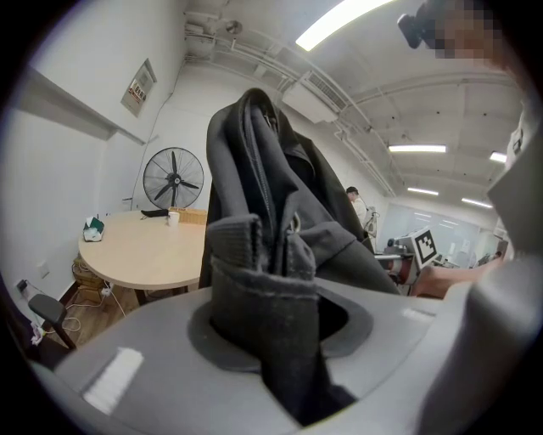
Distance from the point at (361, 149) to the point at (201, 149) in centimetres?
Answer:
356 cm
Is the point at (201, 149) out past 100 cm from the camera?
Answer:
yes
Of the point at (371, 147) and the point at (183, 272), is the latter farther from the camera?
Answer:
no
